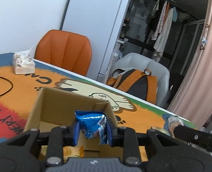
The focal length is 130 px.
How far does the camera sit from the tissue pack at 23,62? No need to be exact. around 463 millimeters
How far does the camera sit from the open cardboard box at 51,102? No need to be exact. around 278 millimeters
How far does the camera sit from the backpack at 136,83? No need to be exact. around 912 millimeters
